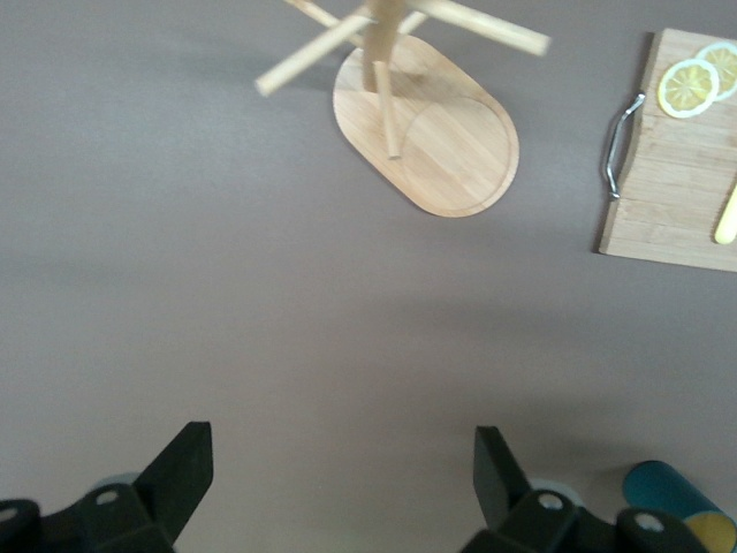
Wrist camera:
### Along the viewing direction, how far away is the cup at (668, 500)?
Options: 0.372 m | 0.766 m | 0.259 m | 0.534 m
0.534 m

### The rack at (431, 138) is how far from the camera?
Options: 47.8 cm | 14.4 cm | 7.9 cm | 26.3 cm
47.8 cm

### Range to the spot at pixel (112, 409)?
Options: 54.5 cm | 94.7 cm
54.5 cm

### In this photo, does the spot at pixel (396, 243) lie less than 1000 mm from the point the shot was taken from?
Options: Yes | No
Yes

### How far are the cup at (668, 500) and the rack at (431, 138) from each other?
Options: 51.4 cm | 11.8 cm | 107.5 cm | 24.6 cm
51.4 cm

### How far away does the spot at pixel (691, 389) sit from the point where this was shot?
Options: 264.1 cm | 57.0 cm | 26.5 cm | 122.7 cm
57.0 cm

